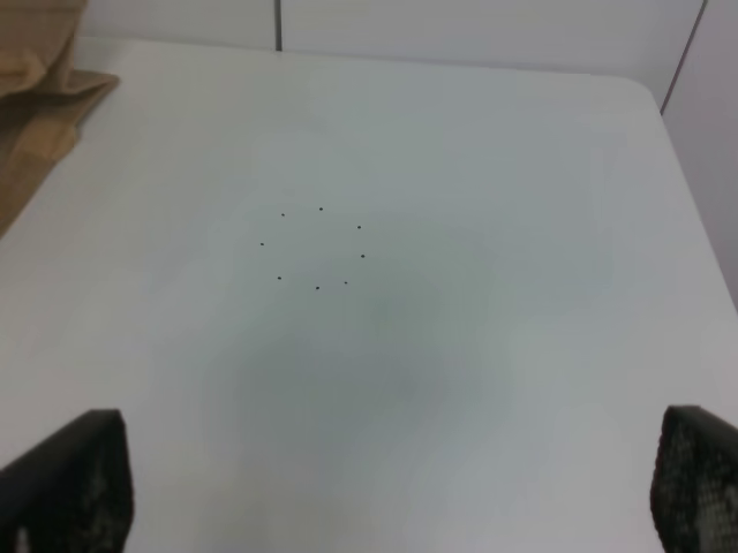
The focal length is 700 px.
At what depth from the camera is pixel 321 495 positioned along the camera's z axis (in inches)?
15.53

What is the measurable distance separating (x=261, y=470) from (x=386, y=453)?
2.88 inches

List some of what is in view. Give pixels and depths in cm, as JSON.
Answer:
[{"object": "bag", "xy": [35, 104], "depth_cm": 61.1}]

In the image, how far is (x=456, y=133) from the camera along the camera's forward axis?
62.3cm

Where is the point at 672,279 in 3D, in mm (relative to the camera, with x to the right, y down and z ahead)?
(221, 1, 520)

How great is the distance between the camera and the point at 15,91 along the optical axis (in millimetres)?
579

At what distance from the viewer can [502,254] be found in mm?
527

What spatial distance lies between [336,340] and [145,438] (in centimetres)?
13.1

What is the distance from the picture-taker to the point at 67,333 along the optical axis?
1.505 ft

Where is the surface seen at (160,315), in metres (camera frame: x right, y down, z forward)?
(-0.141, 0.025, 0.473)

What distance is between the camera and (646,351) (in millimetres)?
474

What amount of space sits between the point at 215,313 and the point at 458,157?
0.830 feet

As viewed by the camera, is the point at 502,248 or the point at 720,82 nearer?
the point at 502,248

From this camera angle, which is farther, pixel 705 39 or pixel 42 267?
pixel 705 39

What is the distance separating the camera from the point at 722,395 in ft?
1.491

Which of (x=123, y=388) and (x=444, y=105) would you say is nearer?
(x=123, y=388)

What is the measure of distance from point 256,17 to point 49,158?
0.240 metres

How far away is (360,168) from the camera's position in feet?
1.915
